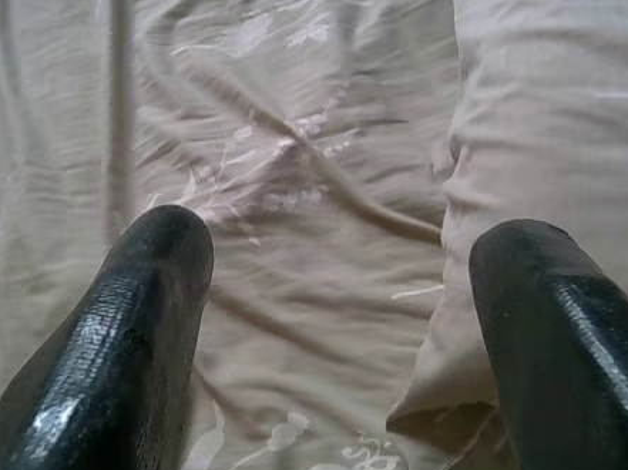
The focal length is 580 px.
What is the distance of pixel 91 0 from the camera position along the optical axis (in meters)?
0.632

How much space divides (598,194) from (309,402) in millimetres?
226

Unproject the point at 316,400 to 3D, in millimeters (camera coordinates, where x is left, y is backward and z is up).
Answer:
(-2, -392, -114)

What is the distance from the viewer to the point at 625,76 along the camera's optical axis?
12.42 inches

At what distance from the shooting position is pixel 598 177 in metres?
0.291

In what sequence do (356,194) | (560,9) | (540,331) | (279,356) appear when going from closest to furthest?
(540,331), (560,9), (279,356), (356,194)

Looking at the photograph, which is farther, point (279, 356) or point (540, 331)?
point (279, 356)

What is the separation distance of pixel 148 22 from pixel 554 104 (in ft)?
1.470

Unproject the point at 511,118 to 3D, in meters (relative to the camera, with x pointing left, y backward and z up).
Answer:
(-0.116, -0.332, 0.068)

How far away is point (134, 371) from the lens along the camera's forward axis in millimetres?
62

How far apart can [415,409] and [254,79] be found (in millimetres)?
337

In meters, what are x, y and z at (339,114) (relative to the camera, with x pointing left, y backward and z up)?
(-0.022, -0.487, 0.104)

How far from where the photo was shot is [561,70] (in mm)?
331

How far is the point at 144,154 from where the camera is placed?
518mm

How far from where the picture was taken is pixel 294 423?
1.269ft

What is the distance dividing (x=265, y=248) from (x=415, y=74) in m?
0.207

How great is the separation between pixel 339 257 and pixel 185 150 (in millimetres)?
179

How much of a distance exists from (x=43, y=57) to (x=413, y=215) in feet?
1.483

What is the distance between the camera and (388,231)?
17.22 inches

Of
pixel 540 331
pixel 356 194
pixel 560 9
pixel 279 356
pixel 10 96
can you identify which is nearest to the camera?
pixel 540 331

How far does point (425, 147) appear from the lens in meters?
0.462

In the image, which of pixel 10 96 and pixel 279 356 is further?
pixel 10 96
